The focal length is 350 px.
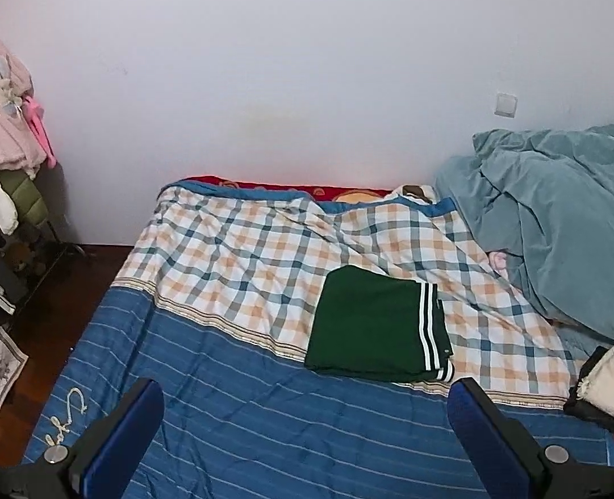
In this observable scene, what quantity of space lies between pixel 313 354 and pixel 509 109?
1.07 meters

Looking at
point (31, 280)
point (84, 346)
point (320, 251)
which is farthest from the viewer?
point (31, 280)

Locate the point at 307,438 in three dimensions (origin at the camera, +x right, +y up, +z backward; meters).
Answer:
(0.002, -0.384, -0.639)

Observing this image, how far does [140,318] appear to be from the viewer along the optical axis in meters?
0.85

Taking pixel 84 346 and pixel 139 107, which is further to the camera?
pixel 139 107

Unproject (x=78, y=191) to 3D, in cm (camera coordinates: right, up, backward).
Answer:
(-121.2, 33.3, -155.2)

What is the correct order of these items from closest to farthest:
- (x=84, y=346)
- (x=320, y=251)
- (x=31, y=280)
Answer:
(x=84, y=346) < (x=320, y=251) < (x=31, y=280)

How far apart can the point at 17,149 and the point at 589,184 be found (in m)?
2.11

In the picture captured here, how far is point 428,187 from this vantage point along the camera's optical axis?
3.905 ft

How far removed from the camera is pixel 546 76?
2.979 feet

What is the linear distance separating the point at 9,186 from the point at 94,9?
822 mm

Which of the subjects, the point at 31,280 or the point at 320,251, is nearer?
the point at 320,251

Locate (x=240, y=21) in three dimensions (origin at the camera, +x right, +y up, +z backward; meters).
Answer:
(-0.219, 0.781, -0.988)

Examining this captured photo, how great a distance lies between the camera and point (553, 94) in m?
0.94

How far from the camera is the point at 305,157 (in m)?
1.30

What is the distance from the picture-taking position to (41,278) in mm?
1640

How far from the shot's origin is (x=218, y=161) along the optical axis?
1365mm

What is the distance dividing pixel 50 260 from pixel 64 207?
1.240 feet

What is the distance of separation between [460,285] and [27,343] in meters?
2.04

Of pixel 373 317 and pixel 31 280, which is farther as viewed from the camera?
pixel 31 280

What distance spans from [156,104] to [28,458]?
128.6cm

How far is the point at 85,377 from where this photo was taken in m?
0.71

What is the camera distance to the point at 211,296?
0.94 m
